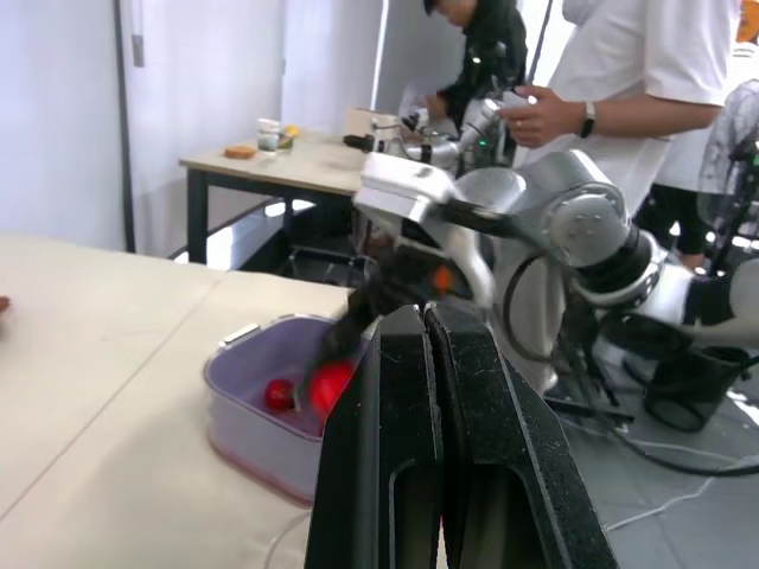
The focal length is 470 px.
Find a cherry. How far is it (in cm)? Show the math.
Pixel: (278, 397)
Endpoints: (279, 379), (279, 410)
Size in pixels = 410 - 379 = 31 px
Real size ≈ 2.5 cm
Distance from the camera = focal length × real size / size in pixels = 470 × 2.5 / 31 = 37.9 cm
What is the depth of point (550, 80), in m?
0.982
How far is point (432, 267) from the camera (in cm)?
27.9
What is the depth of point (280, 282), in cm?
68.9
